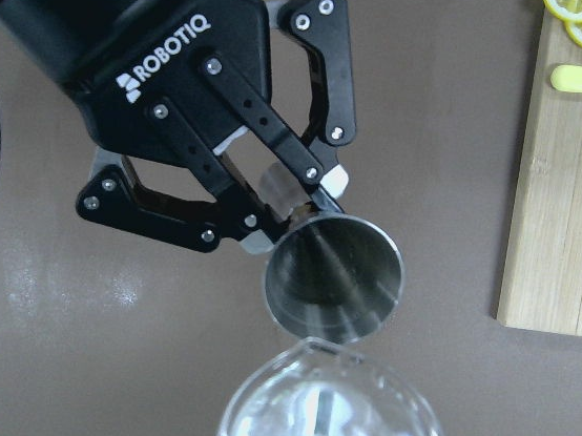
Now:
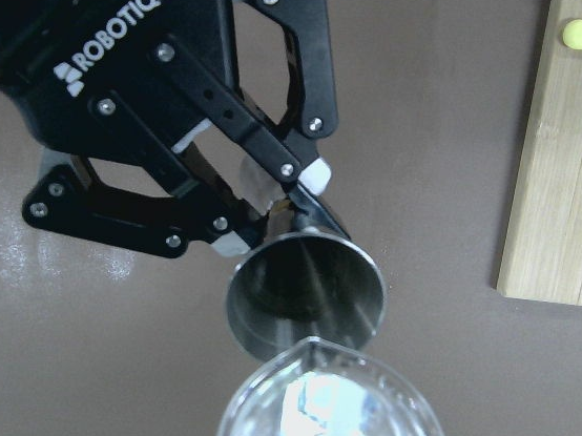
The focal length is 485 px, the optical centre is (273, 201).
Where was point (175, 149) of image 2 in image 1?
[216, 152]
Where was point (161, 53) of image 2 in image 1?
[210, 66]
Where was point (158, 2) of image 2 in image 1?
[208, 25]
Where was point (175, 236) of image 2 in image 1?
[210, 232]
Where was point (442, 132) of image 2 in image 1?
[441, 166]
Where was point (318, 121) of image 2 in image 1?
[340, 130]
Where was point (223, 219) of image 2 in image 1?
[253, 216]
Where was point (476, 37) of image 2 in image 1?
[471, 79]
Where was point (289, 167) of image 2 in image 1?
[313, 171]
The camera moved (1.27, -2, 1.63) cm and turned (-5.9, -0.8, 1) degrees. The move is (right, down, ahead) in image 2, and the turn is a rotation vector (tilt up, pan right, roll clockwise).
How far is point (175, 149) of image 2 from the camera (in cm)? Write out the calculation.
Match in image 1: (216, 152)
Lens distortion: small
Without the rotation = (216, 152) rotated by (5.9, 0.8, -1) degrees = (221, 102)
Shift in y = 102 - 149 = -47 px
Pixels from centre = 102 - 201 = -99 px
Depth = (focal length * move down - pixels from centre * move ahead) / shift = (485 * (-2) - (-99) * 1.63) / (-47) = (-970 - (-161.37)) / (-47) = -808.63 / (-47) = 17.2 cm
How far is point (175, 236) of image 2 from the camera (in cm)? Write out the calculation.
Match in image 1: (210, 232)
Lens distortion: small
Without the rotation = (210, 232) rotated by (5.9, 0.8, -1) degrees = (217, 183)
Shift in y = 183 - 236 = -53 px
Pixels from centre = 183 - 201 = -18 px
Depth = (focal length * move down - pixels from centre * move ahead) / shift = (485 * (-2) - (-18) * 1.63) / (-53) = (-970 - (-29.34)) / (-53) = -940.66 / (-53) = 17.7 cm
